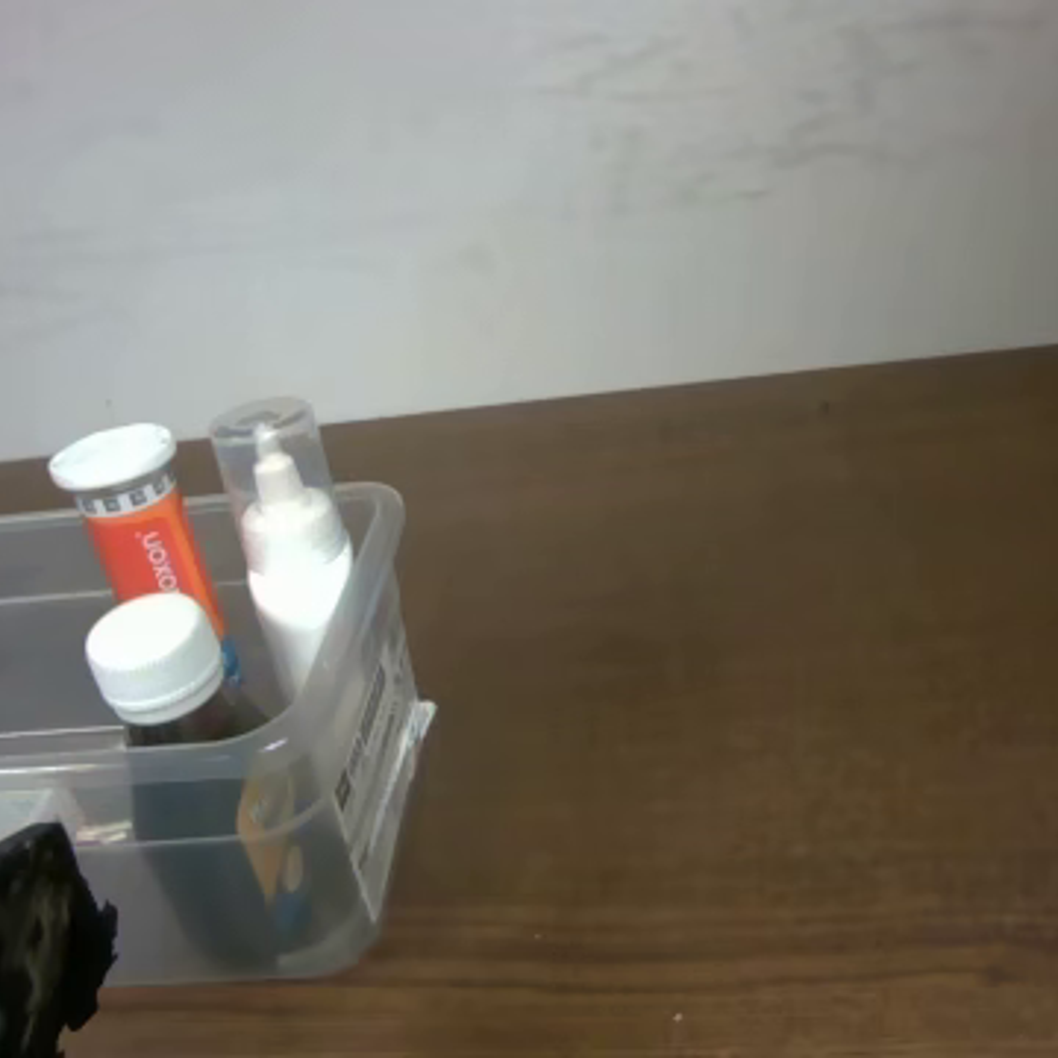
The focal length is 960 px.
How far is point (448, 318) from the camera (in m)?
0.603
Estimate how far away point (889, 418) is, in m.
0.536
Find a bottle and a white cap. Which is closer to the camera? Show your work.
Bottle: at (295, 539), depth ≈ 27.6 cm
White cap: at (151, 645), depth ≈ 23.3 cm
Depths: 23.3 < 27.6
Closer to the camera: white cap
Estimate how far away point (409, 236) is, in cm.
57.8
